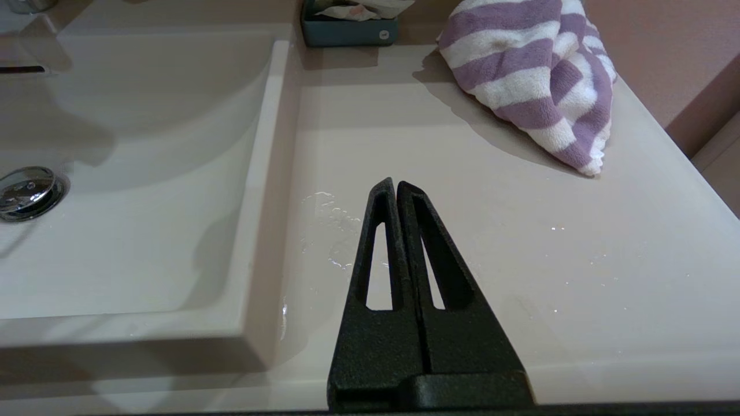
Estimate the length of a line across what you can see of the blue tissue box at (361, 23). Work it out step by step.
True size ~ 11.1 cm
Opposite edges: (301, 23), (398, 23)
Size in pixels = 398 - 301 = 97 px
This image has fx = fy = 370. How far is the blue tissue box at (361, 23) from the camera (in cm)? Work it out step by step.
Depth = focal length * true size / size in pixels = 370 * 11.1 / 97 = 42.3 cm
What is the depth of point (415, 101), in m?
0.397
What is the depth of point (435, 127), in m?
0.371
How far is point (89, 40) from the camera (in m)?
0.375
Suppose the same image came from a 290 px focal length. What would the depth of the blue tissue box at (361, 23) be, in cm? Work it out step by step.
Depth = focal length * true size / size in pixels = 290 * 11.1 / 97 = 33.2 cm
